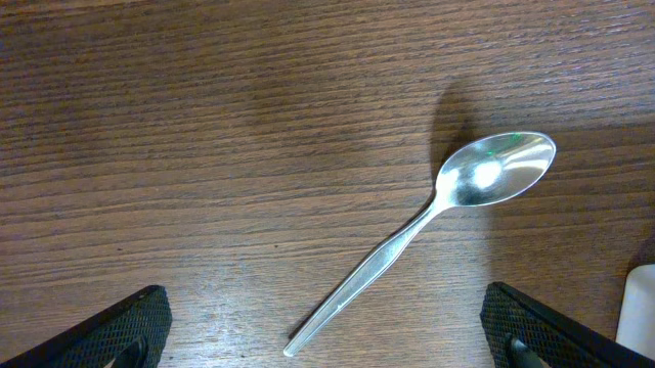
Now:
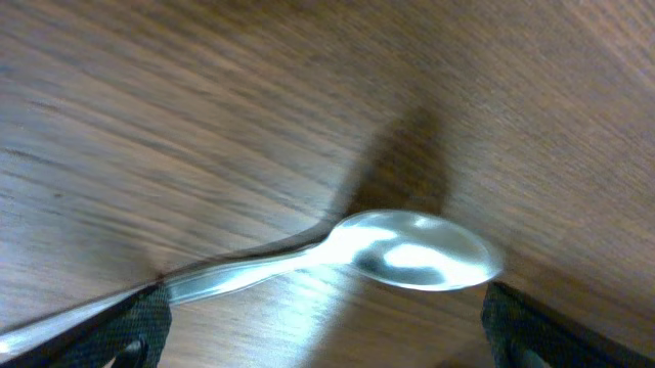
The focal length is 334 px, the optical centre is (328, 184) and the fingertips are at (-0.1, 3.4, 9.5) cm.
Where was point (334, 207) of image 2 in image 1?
[428, 173]
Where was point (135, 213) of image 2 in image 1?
[315, 238]
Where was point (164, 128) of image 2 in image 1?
[304, 182]
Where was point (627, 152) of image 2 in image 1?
out of view
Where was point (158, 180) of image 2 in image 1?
[316, 213]
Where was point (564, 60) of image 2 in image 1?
out of view
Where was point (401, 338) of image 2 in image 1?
[562, 251]
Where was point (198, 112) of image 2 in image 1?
[316, 164]
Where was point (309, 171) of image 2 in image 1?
[397, 159]
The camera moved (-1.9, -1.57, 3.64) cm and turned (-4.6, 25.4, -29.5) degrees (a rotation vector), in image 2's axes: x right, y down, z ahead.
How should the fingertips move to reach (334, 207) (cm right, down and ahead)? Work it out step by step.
In image 1: (428, 173)
Lens distortion: small
Without the rotation = (428, 173) rotated by (4.6, -25.4, 29.5) degrees = (283, 160)
Parallax in x = 283 - 334 = -51 px
Pixels from centre = 283 - 328 = -45 px
Depth = (focal length * move right - pixels from centre * move ahead) / parallax = (334 * (-1.9) - (-45) * 3.64) / (-51) = (-634.6 - (-163.8)) / (-51) = -470.8 / (-51) = 9.2 cm
Right of the camera = (x - centre x) * depth / focal length = (334 - 328) * 9.2 / 334 = 0.2 cm
Down from the camera = (y - centre y) * depth / focal length = (207 - 184) * 9.2 / 334 = 0.6 cm
From the fingertips = (right, down, depth) - fingertips = (0.2, 0.6, 9.2) - (-0.1, 3.4, 9.5) = (0.3, -2.8, -0.3) cm
Would the fingertips close on that exact spot? no
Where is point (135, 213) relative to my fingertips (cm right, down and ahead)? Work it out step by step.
In image 1: (315, 238)
Lens distortion: small
Without the rotation = (315, 238) rotated by (4.6, -25.4, 29.5) degrees = (138, 161)
Parallax in y = 161 - 213 = -52 px
Pixels from centre = 161 - 184 = -23 px
Depth = (focal length * move down - pixels from centre * move ahead) / parallax = (334 * (-1.57) - (-23) * 3.64) / (-52) = (-524.38 - (-83.72)) / (-52) = -440.66 / (-52) = 8.5 cm
Right of the camera = (x - centre x) * depth / focal length = (135 - 328) * 8.5 / 334 = -4.9 cm
Down from the camera = (y - centre y) * depth / focal length = (213 - 184) * 8.5 / 334 = 0.7 cm
From the fingertips = (right, down, depth) - fingertips = (-4.9, 0.7, 8.5) - (-0.1, 3.4, 9.5) = (-4.8, -2.7, -1.0) cm
Would the fingertips close on that exact spot? no
